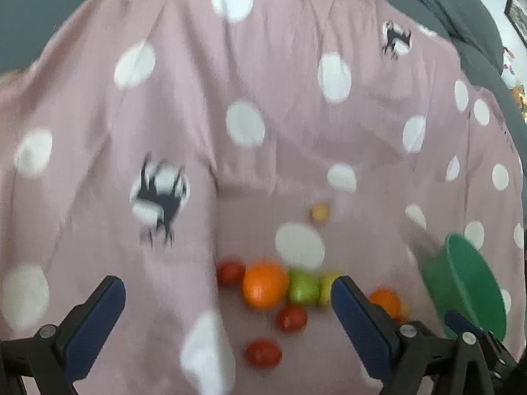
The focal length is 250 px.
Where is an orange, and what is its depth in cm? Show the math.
Location: (265, 282)
Edge pixels: (265, 261), (265, 309)
Apparent span = 309 − 261 = 48 px
Real span ≈ 4.3 cm
Depth = focal length × real span ÷ apparent span = 250 × 4.3 ÷ 48 = 22.4 cm
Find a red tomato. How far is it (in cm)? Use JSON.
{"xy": [263, 353], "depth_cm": 17.6}
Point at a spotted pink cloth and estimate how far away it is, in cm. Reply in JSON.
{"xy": [205, 101], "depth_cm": 29.6}
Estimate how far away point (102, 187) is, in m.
0.257
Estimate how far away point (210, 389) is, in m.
0.141
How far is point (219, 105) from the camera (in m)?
0.318
